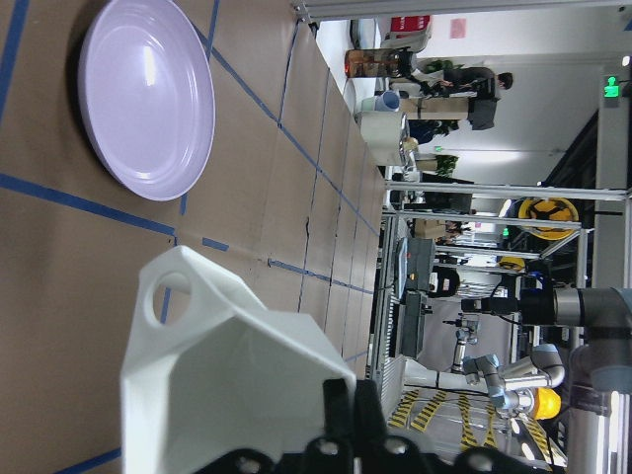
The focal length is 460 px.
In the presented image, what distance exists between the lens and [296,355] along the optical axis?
0.175 metres

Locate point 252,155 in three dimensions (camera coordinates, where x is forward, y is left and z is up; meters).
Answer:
(0.708, 0.105, 0.125)

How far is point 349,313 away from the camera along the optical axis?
149.4 centimetres

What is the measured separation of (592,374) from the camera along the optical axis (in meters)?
0.849

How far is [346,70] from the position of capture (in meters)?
1.528

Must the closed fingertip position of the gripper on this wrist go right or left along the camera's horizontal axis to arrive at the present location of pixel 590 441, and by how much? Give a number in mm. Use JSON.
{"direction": "right", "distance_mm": 516}

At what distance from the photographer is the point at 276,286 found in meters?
0.851

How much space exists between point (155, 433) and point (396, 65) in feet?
4.878

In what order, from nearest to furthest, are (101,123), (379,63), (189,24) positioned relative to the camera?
(101,123) → (189,24) → (379,63)

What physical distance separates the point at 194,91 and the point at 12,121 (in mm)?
227

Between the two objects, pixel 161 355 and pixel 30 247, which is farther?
pixel 30 247

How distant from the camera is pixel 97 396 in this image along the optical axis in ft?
1.420

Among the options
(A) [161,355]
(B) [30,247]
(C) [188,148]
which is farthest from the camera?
(C) [188,148]

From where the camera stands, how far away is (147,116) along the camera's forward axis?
1.512 feet

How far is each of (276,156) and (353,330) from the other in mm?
916

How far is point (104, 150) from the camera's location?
1.282ft

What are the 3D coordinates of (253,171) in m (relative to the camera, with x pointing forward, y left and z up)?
(0.716, 0.105, 0.102)

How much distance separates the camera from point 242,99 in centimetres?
66.3

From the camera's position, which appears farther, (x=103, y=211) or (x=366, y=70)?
(x=366, y=70)

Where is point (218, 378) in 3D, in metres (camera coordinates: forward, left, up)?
(0.195, 0.043, -0.061)

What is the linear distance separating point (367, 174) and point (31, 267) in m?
1.330

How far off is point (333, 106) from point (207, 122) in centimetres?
62.7

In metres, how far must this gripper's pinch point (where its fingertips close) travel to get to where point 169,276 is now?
0.095

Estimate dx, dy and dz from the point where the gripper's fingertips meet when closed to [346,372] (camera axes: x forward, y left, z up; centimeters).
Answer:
(-0.2, 0.3, 1.1)

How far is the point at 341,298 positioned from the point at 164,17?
3.349 ft

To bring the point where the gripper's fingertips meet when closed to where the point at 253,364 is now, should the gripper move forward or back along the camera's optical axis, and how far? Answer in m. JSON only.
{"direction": "forward", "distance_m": 0.034}

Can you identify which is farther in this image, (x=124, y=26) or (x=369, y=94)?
(x=369, y=94)
